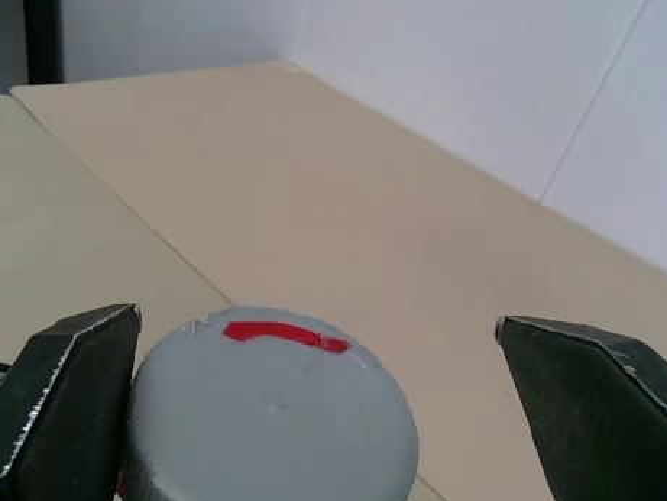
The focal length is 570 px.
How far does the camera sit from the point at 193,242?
0.415 metres

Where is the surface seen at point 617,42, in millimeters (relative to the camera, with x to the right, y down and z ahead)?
(271, -199, 566)

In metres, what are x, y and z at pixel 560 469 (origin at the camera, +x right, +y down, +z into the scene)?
(0.033, 0.032, 0.083)

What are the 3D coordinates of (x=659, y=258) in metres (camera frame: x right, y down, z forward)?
(0.331, 0.009, 0.598)

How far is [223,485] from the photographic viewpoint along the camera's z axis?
0.220 ft

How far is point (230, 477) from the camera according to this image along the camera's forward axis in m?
0.068

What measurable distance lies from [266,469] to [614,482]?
0.144 ft

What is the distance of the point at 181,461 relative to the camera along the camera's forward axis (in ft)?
0.227

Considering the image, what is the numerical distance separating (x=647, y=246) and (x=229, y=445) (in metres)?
0.629

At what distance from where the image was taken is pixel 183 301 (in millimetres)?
363

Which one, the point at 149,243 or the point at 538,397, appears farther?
the point at 149,243

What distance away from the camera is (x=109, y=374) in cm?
8.0

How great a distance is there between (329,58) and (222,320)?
73.4cm

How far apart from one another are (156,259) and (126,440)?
1.087 feet

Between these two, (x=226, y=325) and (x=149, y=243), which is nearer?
(x=226, y=325)

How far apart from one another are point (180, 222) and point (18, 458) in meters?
0.390

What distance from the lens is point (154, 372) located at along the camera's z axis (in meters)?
0.079

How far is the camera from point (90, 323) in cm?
8.0

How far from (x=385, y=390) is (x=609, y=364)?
0.030 meters

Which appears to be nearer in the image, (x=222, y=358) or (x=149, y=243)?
(x=222, y=358)

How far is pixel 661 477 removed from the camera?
0.066m
